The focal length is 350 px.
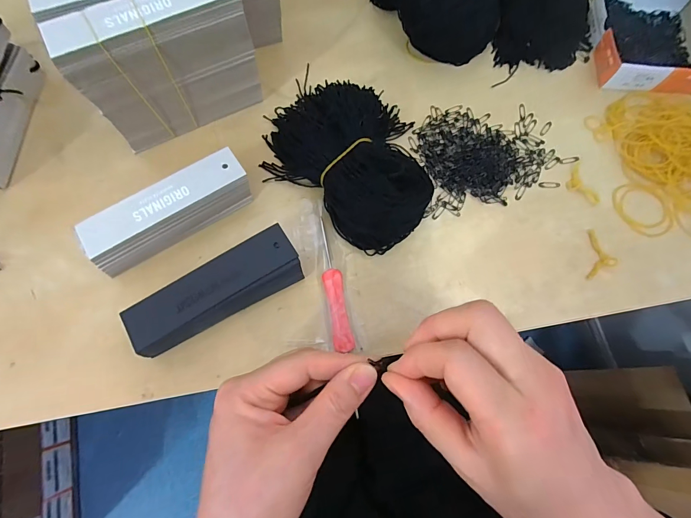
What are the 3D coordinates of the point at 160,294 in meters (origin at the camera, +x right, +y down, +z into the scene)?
(-0.131, 0.025, 0.247)

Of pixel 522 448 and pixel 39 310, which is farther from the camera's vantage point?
pixel 39 310

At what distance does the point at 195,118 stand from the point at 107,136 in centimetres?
8.8

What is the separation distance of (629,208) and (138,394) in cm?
43.5

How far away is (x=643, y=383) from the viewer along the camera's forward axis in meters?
0.667

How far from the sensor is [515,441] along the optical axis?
5.79 inches

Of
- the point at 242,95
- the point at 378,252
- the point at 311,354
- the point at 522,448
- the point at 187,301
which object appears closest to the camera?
the point at 522,448

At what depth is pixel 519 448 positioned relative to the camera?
0.481ft

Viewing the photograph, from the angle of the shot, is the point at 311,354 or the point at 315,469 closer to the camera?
the point at 315,469

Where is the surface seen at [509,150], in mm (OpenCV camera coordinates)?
(154, -102, 326)

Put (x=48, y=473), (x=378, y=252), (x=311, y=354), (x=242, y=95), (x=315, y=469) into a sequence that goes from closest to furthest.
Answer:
1. (x=315, y=469)
2. (x=311, y=354)
3. (x=378, y=252)
4. (x=242, y=95)
5. (x=48, y=473)

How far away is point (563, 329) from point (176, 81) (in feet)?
3.569

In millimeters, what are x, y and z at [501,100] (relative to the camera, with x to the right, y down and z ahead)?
(156, -159, 347)

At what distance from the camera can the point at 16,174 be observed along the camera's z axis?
0.991ft

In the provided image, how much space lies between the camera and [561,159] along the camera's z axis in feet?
1.067

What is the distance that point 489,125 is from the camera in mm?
337

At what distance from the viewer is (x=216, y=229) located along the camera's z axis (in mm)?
299

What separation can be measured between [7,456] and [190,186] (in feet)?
2.711

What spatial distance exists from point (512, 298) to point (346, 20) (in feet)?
1.097

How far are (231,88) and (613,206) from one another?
0.358 metres

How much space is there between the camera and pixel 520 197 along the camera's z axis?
0.311 metres

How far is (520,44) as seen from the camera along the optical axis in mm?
356

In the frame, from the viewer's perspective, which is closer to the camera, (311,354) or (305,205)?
(311,354)
